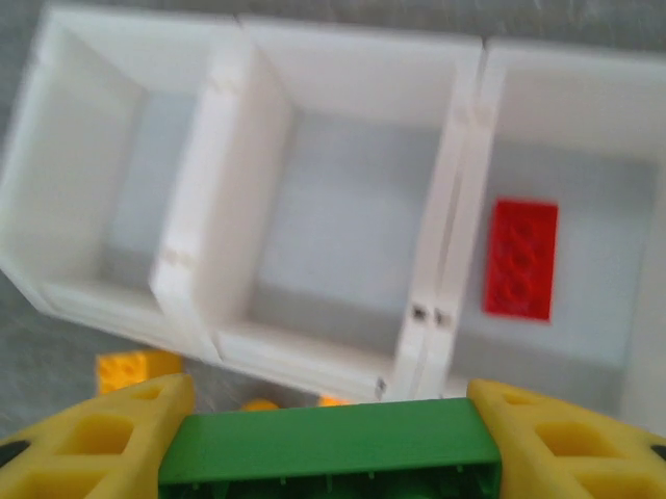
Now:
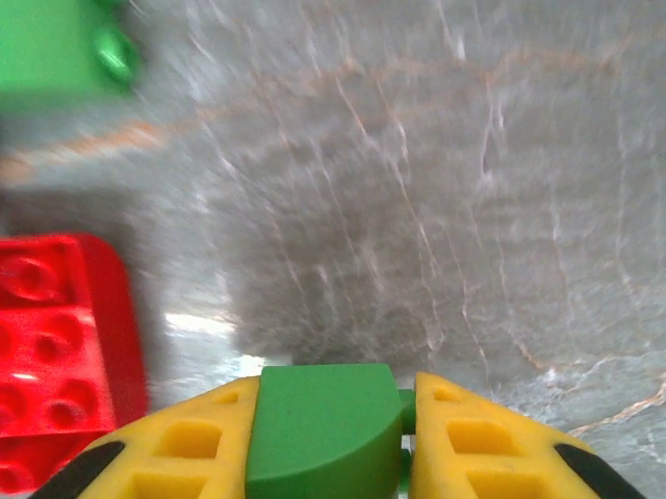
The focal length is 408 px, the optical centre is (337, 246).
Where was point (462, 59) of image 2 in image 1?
out of view
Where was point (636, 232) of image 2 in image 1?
out of view
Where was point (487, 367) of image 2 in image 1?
out of view
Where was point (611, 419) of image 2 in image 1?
out of view
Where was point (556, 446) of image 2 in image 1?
on the gripper
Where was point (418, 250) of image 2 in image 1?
out of view
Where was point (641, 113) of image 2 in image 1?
out of view
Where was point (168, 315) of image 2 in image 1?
out of view
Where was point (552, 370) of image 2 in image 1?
out of view
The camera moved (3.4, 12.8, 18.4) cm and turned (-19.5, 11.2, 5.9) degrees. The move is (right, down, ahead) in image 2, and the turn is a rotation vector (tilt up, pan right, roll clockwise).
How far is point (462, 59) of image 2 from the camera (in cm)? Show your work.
In image 1: out of view, so can't triangulate
Estimated depth: about 9.6 cm
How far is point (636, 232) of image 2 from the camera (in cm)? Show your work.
In image 1: out of view, so can't triangulate
Estimated depth: about 10.5 cm
